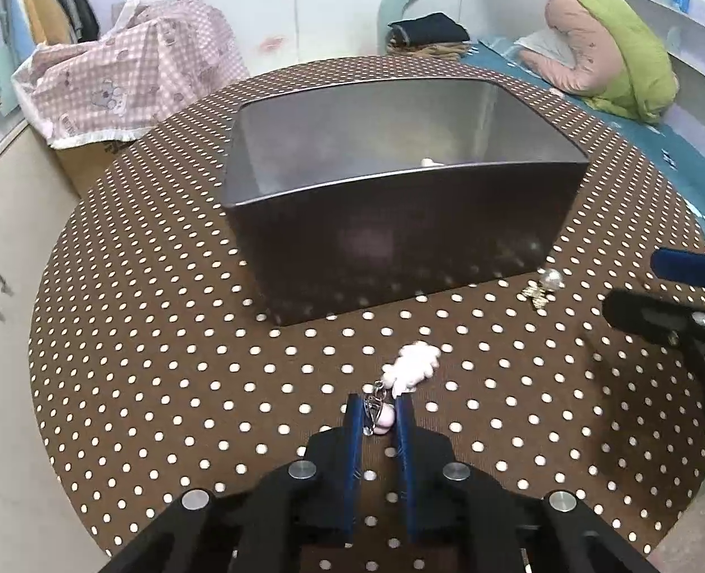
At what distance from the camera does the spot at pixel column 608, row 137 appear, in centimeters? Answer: 27.2
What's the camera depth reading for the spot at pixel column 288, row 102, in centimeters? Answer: 16.5
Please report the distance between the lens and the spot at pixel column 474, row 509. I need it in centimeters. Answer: 5.9
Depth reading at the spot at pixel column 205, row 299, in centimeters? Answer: 17.1
